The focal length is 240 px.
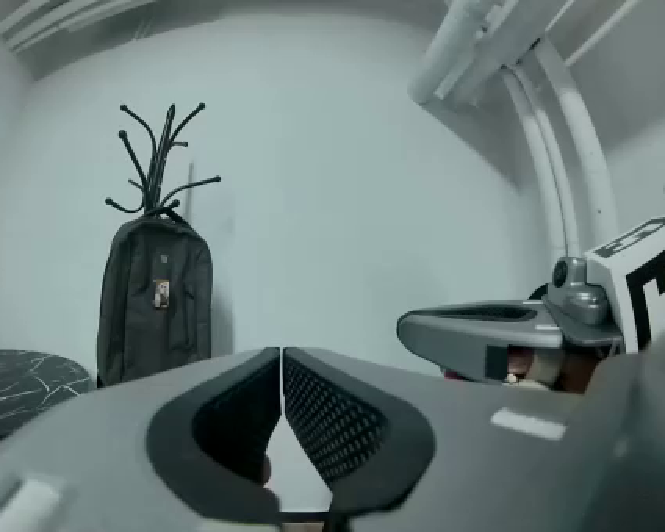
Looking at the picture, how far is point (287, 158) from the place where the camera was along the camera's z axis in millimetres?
895

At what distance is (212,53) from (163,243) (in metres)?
1.149

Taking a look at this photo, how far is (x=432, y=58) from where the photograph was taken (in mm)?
805

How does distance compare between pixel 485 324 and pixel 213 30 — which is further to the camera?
pixel 213 30

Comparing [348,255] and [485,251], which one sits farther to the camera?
[485,251]

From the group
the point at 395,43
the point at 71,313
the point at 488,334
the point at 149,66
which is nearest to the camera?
the point at 488,334

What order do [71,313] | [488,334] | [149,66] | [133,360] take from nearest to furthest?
[488,334]
[133,360]
[71,313]
[149,66]

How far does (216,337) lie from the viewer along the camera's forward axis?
80.4cm

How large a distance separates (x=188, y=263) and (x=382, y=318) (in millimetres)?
718

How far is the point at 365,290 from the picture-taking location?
0.920m

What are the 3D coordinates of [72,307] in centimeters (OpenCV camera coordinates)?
(-113.7, 23.5, 66.9)

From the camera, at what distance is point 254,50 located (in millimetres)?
899

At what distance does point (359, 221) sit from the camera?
933 mm

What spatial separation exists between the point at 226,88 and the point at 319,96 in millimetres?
463

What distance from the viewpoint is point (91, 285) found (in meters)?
0.699

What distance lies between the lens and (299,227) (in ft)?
2.913

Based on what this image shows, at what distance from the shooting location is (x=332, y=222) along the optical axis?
0.912m

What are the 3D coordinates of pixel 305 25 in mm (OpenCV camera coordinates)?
(-79, -1384, 964)

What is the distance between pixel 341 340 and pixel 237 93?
1.191 m

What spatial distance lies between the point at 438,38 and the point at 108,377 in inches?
61.61

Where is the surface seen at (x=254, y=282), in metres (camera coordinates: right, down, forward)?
(-0.287, 0.066, 0.844)

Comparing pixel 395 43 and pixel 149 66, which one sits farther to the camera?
pixel 395 43

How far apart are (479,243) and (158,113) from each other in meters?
1.640
